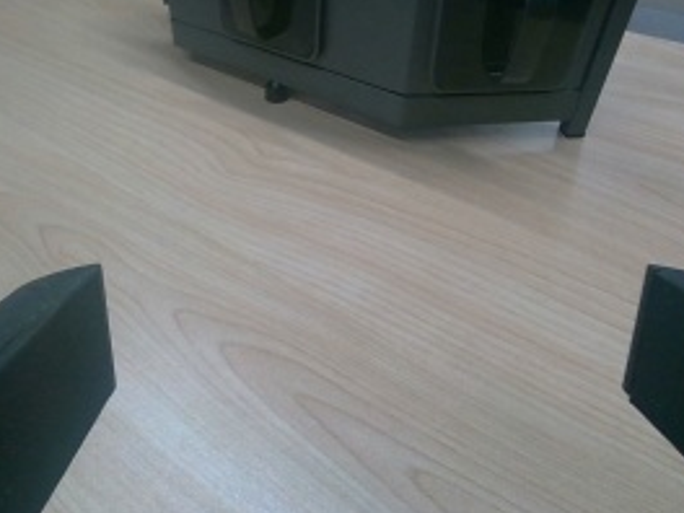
Question: Roughly how far is the rack at [405, 27] from point [586, 307] in the actual scene? In millimeters, please. Answer in a sentence.
Answer: It's about 184 mm.

Question: Which object lies further away from the lens, point [563, 16] or point [503, 332]? Answer in a sentence.
Answer: I think point [563, 16].

Question: Please tell me whether point [226, 55] or the rack at [405, 27] is farther from the camera. Answer in a sentence.
Answer: Point [226, 55] is further.

